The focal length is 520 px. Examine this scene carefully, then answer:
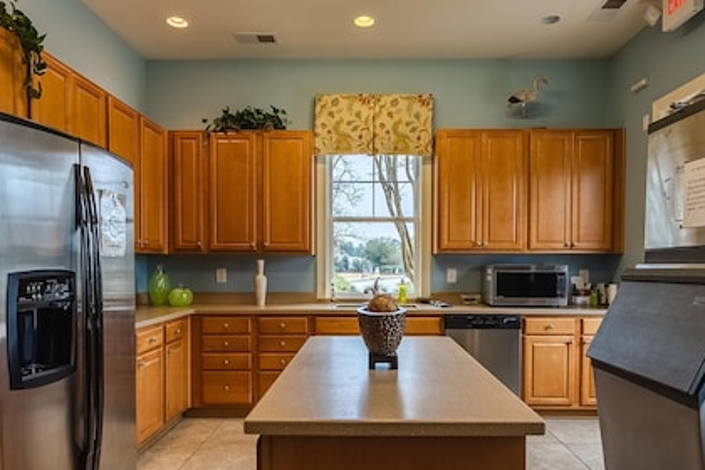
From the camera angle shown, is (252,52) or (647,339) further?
(252,52)

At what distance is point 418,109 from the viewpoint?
457 cm

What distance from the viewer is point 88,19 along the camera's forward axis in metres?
3.79

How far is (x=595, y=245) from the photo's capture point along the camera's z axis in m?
4.31

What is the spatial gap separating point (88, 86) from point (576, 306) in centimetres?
395

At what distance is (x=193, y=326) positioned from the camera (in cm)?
413

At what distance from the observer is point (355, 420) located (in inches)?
46.0

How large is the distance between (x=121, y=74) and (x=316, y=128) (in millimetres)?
1593

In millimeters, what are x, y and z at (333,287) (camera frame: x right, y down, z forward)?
(-171, 495, 4732)

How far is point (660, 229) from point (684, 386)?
0.91 metres

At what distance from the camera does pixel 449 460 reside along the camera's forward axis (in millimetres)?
1234

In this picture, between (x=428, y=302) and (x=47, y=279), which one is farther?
(x=428, y=302)

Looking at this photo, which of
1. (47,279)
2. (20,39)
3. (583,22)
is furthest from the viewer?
(583,22)

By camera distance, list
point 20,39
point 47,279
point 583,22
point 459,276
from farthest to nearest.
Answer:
point 459,276, point 583,22, point 20,39, point 47,279

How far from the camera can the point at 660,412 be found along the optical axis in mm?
1931

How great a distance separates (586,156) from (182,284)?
3.69 metres

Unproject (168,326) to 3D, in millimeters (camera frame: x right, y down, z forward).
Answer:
(-1318, 668, 3739)

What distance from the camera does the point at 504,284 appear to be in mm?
4176

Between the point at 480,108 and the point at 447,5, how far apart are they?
1.21 meters

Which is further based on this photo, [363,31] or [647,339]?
[363,31]

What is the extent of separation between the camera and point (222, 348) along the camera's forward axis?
4096 millimetres

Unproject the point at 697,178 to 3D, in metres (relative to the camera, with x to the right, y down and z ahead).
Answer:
(1.44, -0.23, 2.13)

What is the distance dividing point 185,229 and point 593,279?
3.60m
